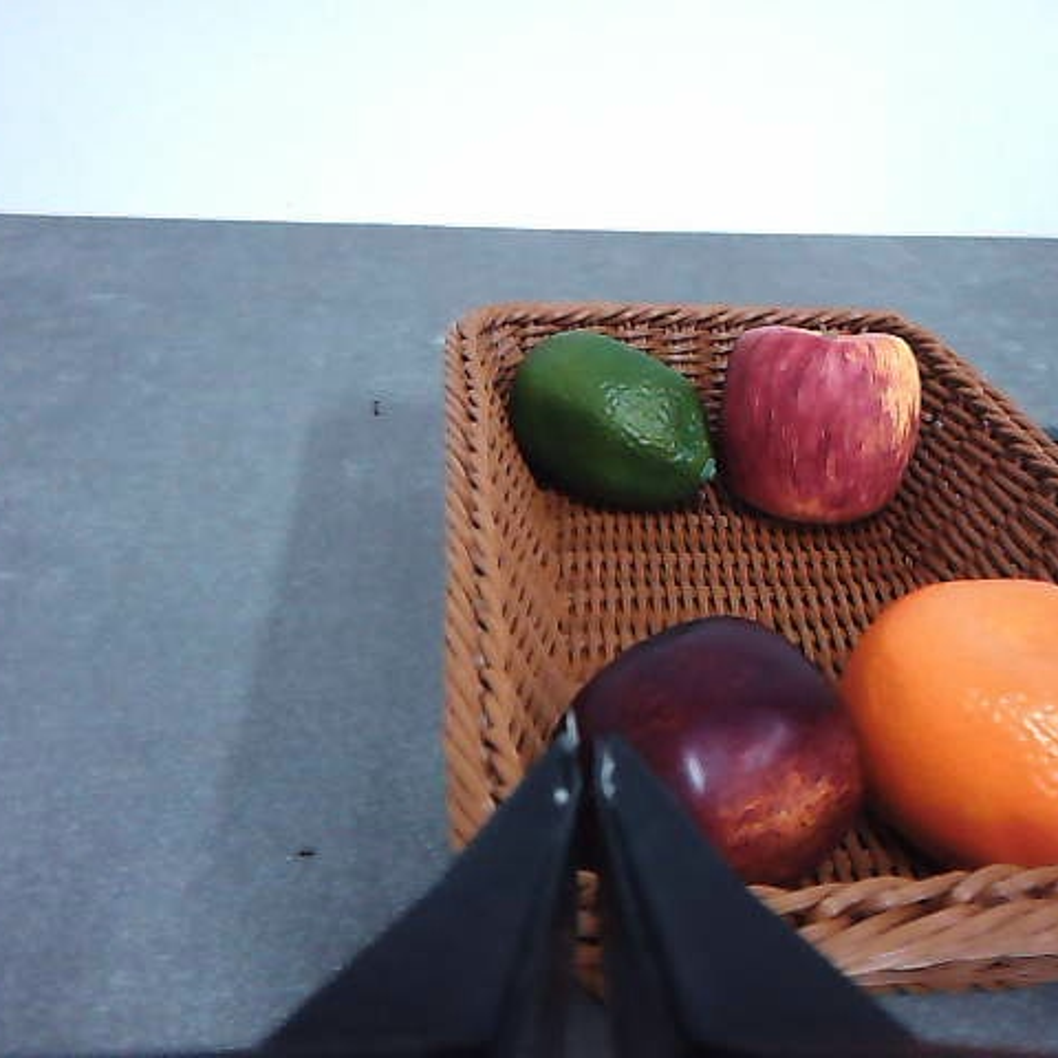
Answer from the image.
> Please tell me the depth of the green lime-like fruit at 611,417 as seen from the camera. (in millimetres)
348 mm.
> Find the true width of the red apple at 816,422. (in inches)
2.6 in
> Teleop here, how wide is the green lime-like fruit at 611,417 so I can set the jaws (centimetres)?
Maybe 7.9 cm.
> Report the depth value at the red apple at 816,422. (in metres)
I'd say 0.335 m.
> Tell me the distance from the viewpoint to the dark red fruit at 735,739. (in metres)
Depth: 0.200 m.
